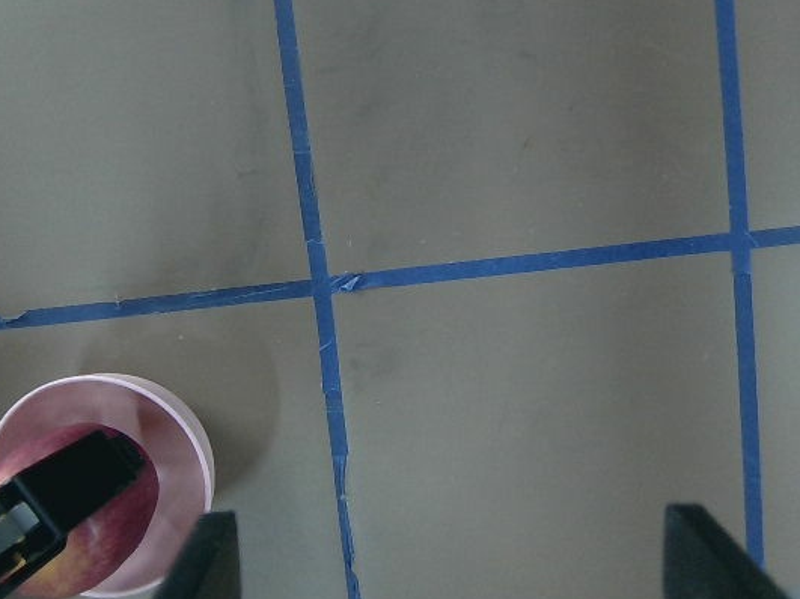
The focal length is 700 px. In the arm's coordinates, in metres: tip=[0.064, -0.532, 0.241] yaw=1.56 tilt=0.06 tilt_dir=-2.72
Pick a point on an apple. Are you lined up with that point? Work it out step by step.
Apple: at (109, 535)
Going straight down, the gripper lands at: (431, 354)
Error right in the image ≈ -0.151 m
Error up in the image ≈ -0.066 m
Image right, in the arm's axes = (cos(yaw), sin(yaw)) = (cos(1.56), sin(1.56)) = (0.011, 1.000)
Image up, in the arm's axes = (-sin(yaw), cos(yaw)) = (-1.000, 0.011)
Move = error right · image right + error up · image up = -0.151 · (0.011, 1.000) + (-0.066) · (-1.000, 0.011) = (0.064, -0.152) m
Goal = tip + move = (0.064, -0.532) + (0.064, -0.152) = (0.128, -0.684) m
Length of the move = √(0.064² + (-0.152)²) = 0.165 m
Lined up (within 0.02 m)? 0.165 ≥ 0.02, so no
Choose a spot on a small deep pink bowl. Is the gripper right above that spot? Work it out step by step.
Small deep pink bowl: at (131, 405)
Going straight down, the gripper lands at: (431, 354)
Error right in the image ≈ -0.169 m
Error up in the image ≈ -0.023 m
Image right, in the arm's axes = (cos(yaw), sin(yaw)) = (cos(1.56), sin(1.56)) = (0.011, 1.000)
Image up, in the arm's axes = (-sin(yaw), cos(yaw)) = (-1.000, 0.011)
Move = error right · image right + error up · image up = -0.169 · (0.011, 1.000) + (-0.023) · (-1.000, 0.011) = (0.021, -0.169) m
Goal = tip + move = (0.064, -0.532) + (0.021, -0.169) = (0.085, -0.701) m
Length of the move = √(0.021² + (-0.169)²) = 0.170 m
Lined up (within 0.02 m)? 0.170 ≥ 0.02, so no
